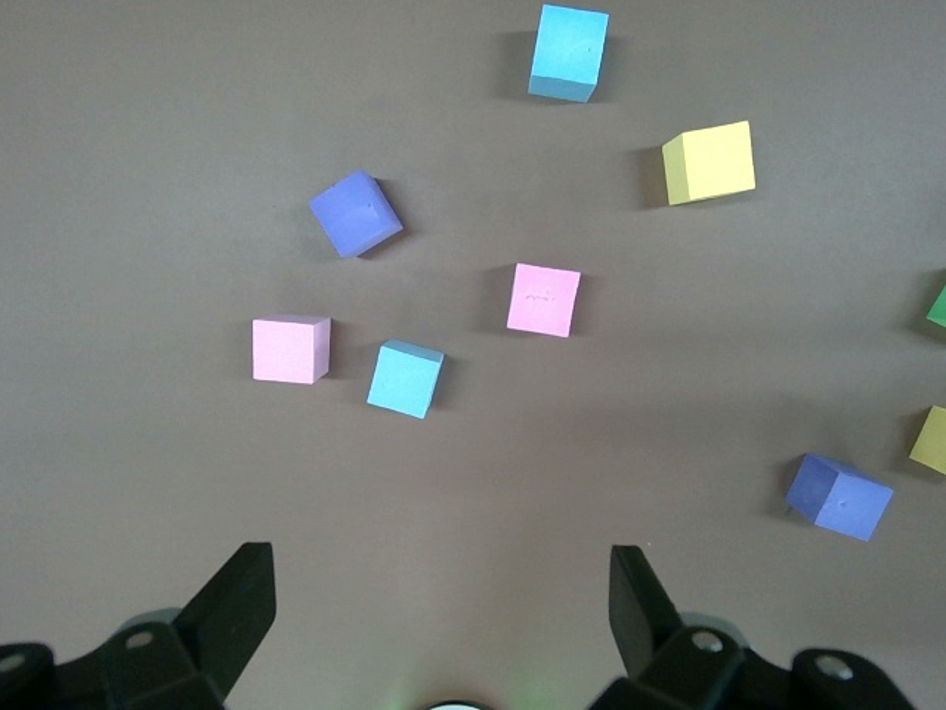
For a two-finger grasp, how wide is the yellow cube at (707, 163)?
0.078 m
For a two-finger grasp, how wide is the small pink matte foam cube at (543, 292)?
0.059 m
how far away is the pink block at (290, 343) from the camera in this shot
0.561 m
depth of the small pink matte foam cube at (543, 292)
0.548 m
